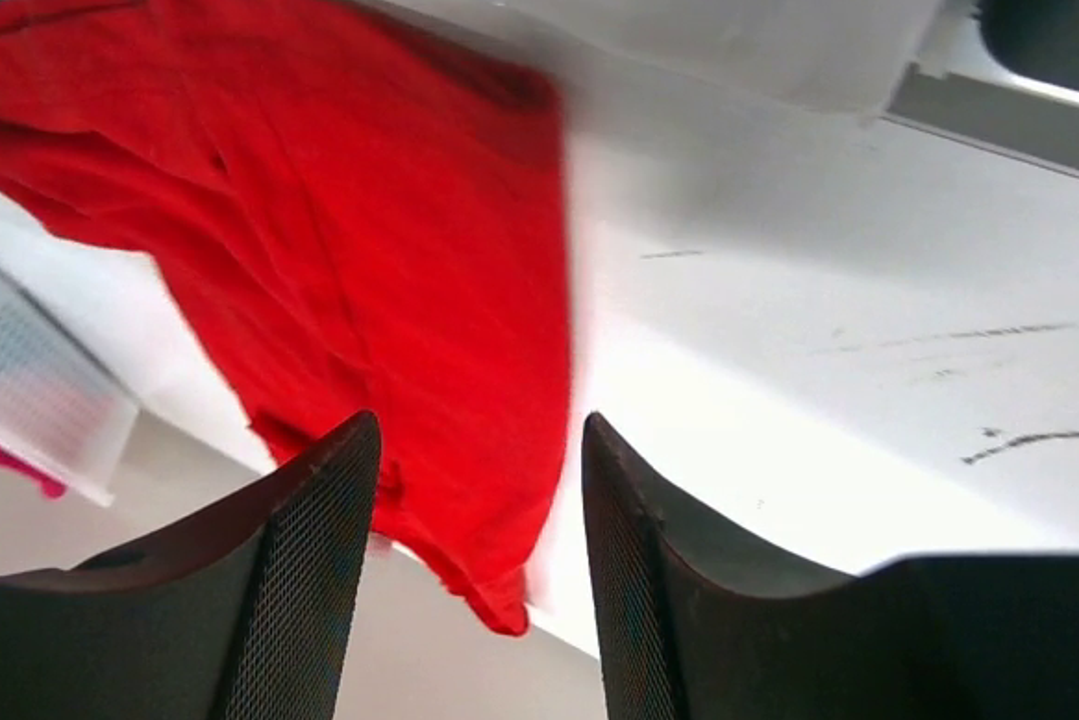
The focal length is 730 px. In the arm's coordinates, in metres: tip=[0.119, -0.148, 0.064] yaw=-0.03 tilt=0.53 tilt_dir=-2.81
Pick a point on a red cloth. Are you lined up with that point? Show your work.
Red cloth: at (339, 180)
Spot straight below the gripper: (596, 231)
Error right in the picture ≈ -0.069 m
Error up in the picture ≈ -0.008 m (as if seen from straight overhead; perspective puts the point's pixel above the landing spot)
Picture right, in the arm's axes = (cos(yaw), sin(yaw)) = (cos(-0.03), sin(-0.03)) = (1.000, -0.030)
Picture up, in the arm's axes = (-sin(yaw), cos(yaw)) = (0.030, 1.000)
Move = error right × picture right + error up × picture up = -0.069 × (1.000, -0.030) + (-0.008) × (0.030, 1.000) = (-0.069, -0.006) m
Goal = tip + move = (0.119, -0.148) + (-0.069, -0.006) = (0.050, -0.154) m
Distance to move = √((-0.069)² + (-0.006)²) = 0.069 m
Lined up (within 0.02 m)? 0.069 ≥ 0.02, so no
